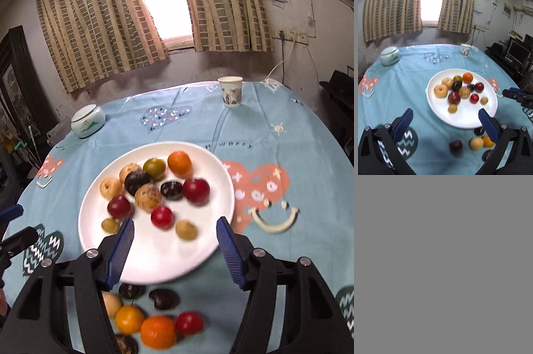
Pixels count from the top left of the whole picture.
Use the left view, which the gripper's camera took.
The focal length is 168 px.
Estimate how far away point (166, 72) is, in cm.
96.5
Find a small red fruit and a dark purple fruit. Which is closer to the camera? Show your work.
Small red fruit: at (162, 216), depth ~ 22.2 cm
Dark purple fruit: at (136, 180), depth ~ 25.8 cm
Comparison: 22.2 < 25.8
Closer: small red fruit
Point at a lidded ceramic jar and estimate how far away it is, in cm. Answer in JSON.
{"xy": [88, 121], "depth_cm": 49.1}
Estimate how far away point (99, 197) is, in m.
0.293
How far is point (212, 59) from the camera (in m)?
0.848
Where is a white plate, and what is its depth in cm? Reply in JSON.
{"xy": [156, 259], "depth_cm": 20.6}
